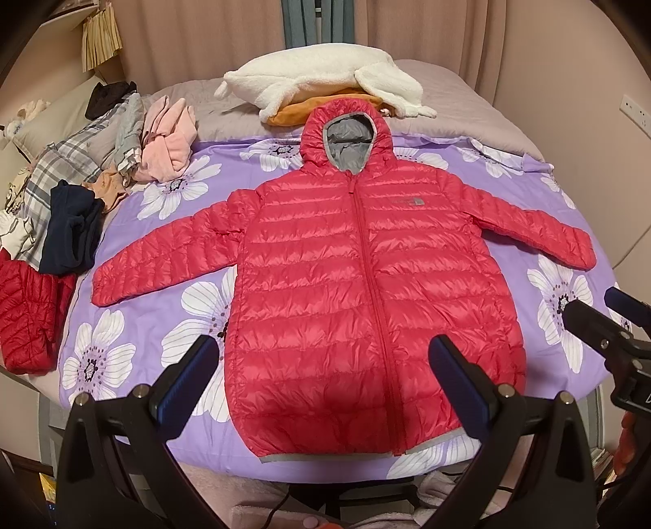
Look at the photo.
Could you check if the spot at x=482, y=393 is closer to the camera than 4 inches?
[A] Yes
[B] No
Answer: [A]
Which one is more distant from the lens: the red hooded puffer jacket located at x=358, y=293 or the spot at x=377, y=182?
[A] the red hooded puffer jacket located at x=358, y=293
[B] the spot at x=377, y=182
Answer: [B]
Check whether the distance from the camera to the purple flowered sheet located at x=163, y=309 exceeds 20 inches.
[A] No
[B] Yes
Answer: [A]
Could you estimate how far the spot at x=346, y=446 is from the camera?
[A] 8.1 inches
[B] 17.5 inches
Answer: [A]
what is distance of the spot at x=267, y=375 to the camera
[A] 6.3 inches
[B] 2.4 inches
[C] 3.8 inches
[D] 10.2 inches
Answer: [D]
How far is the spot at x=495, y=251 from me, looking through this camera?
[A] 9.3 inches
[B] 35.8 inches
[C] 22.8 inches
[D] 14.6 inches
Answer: [D]
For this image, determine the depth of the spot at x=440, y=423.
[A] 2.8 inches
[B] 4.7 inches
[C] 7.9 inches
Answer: [C]
